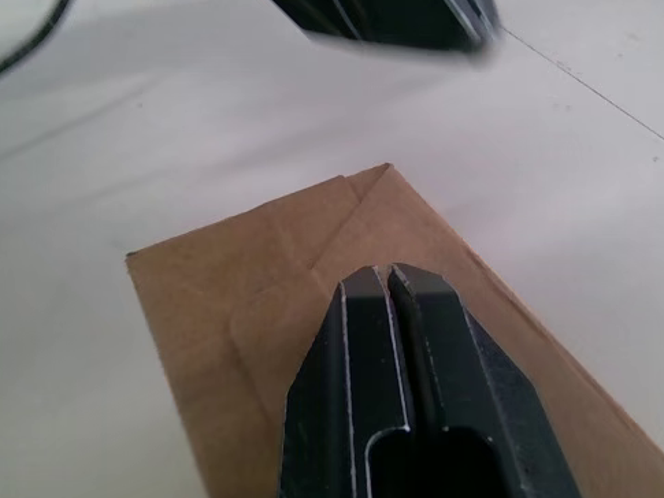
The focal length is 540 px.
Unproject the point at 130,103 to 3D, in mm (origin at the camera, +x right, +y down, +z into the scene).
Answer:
(-107, -77, 289)

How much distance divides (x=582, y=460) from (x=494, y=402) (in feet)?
0.107

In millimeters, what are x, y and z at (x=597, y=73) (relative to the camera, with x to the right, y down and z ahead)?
(148, -98, 298)

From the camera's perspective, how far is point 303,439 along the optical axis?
6.0cm

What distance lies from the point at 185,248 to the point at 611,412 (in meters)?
0.094

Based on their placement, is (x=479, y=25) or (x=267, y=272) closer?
(x=479, y=25)

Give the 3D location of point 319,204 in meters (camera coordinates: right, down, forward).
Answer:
(-0.003, -0.011, 0.130)

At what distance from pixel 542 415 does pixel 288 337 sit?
0.173 feet

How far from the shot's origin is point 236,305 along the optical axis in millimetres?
110

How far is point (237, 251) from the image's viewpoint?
12.1cm

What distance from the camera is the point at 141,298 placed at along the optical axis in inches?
4.51

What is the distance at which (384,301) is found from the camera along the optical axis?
0.255 feet

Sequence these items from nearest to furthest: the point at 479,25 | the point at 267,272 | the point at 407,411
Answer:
the point at 407,411 < the point at 479,25 < the point at 267,272

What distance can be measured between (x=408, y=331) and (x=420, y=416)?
13mm

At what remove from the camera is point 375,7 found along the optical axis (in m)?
0.095

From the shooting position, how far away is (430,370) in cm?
6.5

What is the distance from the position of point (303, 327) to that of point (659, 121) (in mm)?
251

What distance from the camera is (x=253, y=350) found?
0.334 feet

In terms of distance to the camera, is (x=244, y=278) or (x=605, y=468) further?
(x=244, y=278)

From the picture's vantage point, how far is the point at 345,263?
0.115 m

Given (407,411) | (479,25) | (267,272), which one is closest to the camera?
(407,411)
